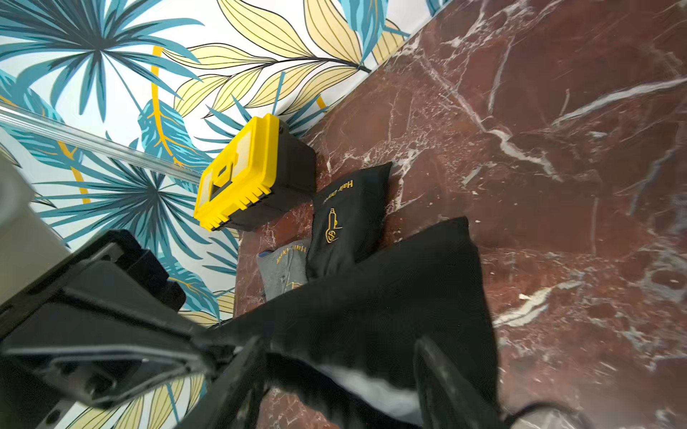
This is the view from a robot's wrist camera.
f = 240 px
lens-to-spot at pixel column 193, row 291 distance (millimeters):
769
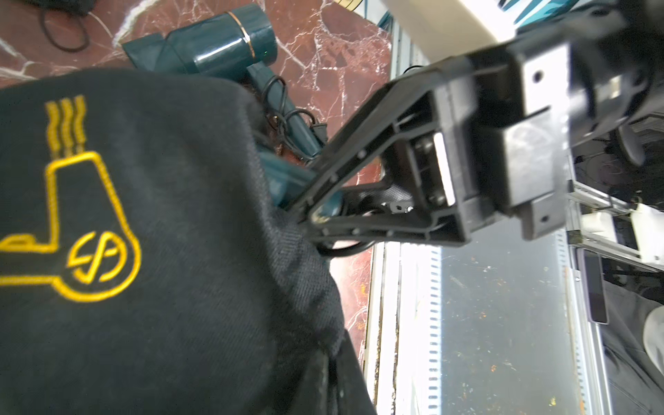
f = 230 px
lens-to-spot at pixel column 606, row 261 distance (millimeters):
579
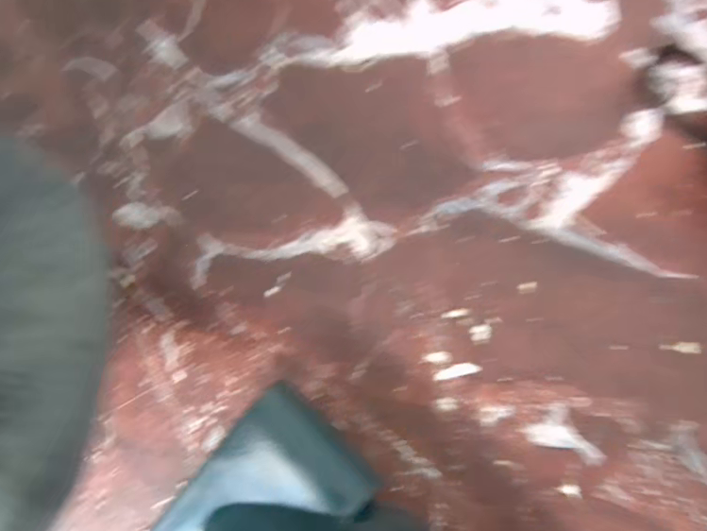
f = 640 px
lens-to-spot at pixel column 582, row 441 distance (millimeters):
199
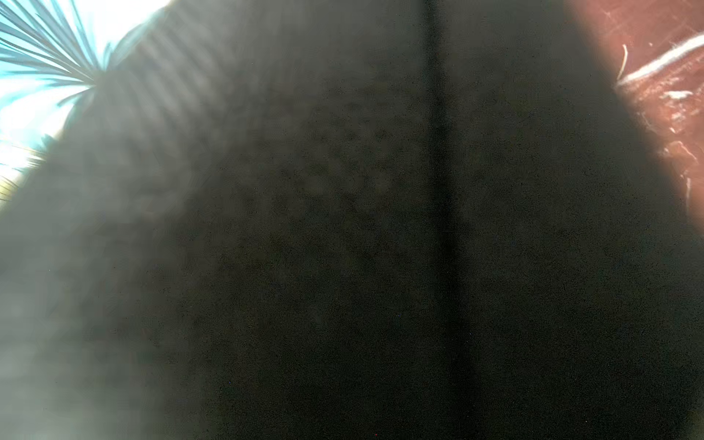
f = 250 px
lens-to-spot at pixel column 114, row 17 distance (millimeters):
438
